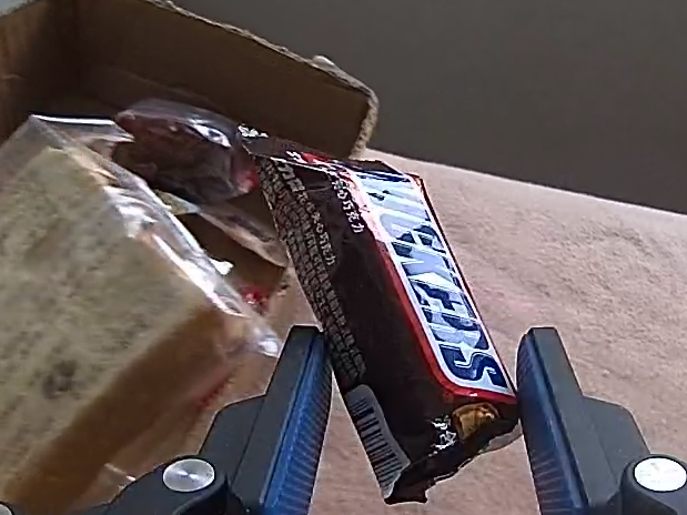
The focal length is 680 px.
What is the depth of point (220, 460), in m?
0.08
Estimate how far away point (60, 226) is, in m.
0.15
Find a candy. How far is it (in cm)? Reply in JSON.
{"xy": [427, 392], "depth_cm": 10.5}
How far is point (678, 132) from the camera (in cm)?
87.3
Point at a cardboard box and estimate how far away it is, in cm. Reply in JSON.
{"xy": [82, 51], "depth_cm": 30.0}
